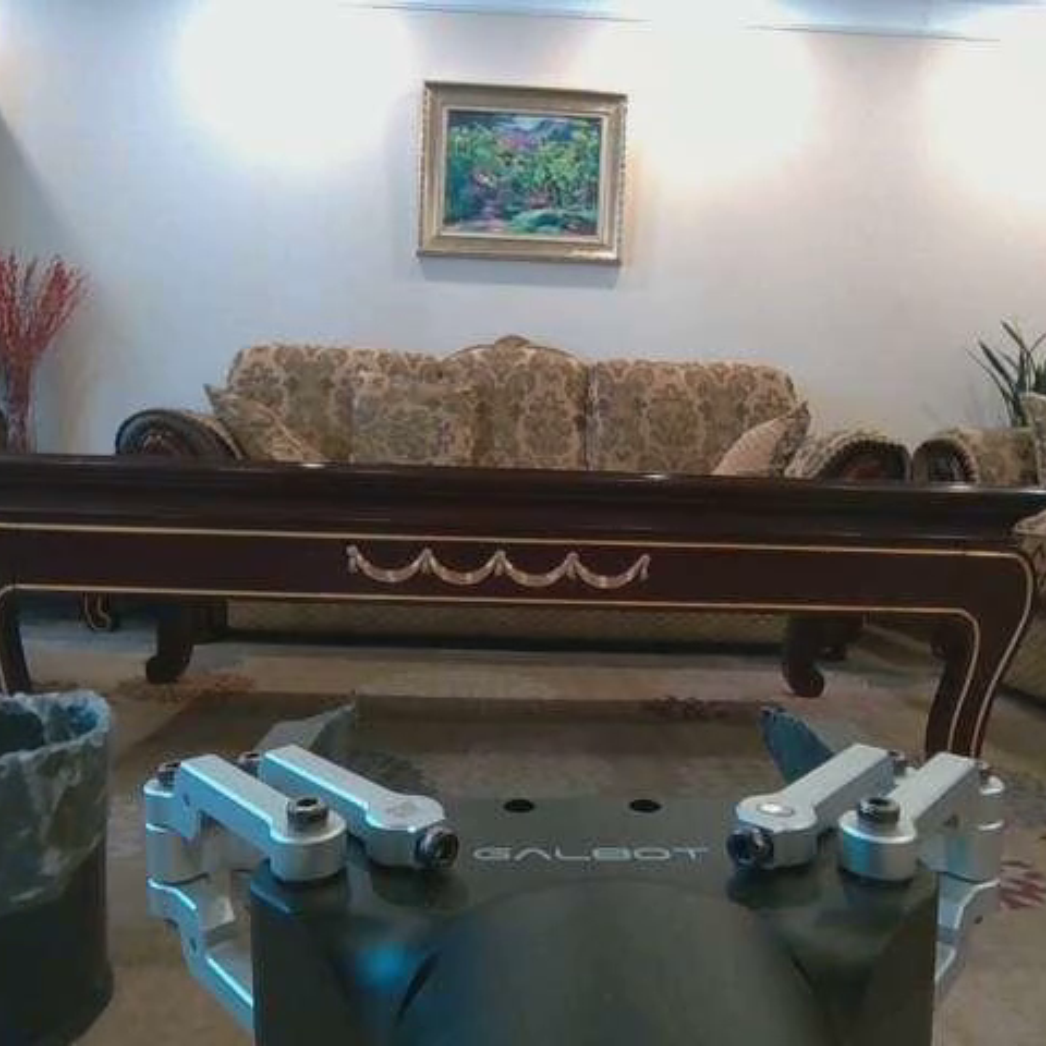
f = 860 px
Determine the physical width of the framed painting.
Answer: 777 mm wide.
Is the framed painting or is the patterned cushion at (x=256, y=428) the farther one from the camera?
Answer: My answer is the framed painting.
